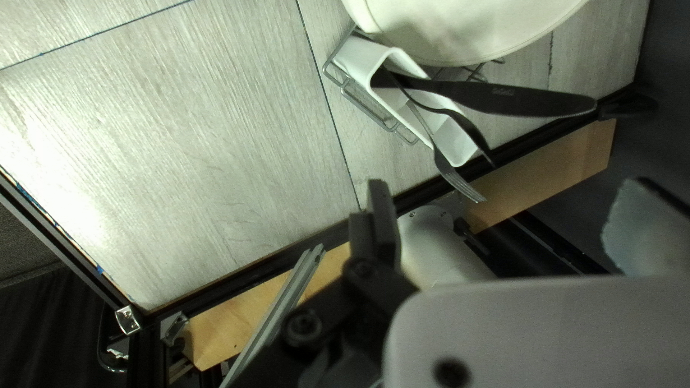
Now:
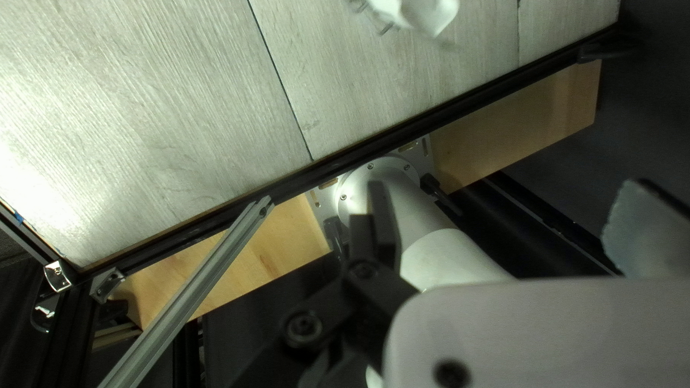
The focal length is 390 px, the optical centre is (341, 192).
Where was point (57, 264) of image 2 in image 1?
[128, 309]
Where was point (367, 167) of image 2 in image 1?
[409, 215]
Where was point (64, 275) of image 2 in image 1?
[133, 318]
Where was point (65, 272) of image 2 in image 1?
[134, 315]
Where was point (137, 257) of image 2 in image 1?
[200, 300]
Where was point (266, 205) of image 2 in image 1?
[319, 252]
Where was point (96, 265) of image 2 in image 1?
[160, 308]
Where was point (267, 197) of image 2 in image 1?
[321, 245]
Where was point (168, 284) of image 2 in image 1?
[221, 322]
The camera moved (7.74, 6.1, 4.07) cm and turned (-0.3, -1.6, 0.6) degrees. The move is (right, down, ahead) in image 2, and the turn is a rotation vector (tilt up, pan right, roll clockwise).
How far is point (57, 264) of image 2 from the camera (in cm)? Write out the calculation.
In image 1: (128, 309)
Lens distortion: small
With the camera's turn undone = (128, 309) rotated by (0.3, 1.6, -0.6) degrees = (143, 307)
Shift in x = 143 - 57 = 86 px
Pixels from centre = 143 - 341 = -198 px
Depth = (focal length * move right - pixels from centre * move ahead) / shift = (390 * 7.74 - (-198) * 4.07) / 86 = (3018.6 - (-805.86)) / 86 = 3824.46 / 86 = 44.5 cm
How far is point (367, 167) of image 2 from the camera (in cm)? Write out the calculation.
In image 1: (409, 215)
Lens distortion: small
With the camera's turn undone = (409, 215) rotated by (0.3, 1.6, -0.6) degrees = (420, 212)
Shift in x = 420 - 367 = 53 px
Pixels from centre = 420 - 341 = 79 px
Depth = (focal length * move right - pixels from centre * move ahead) / shift = (390 * 7.74 - 79 * 4.07) / 53 = (3018.6 - 321.53) / 53 = 2697.07 / 53 = 50.9 cm
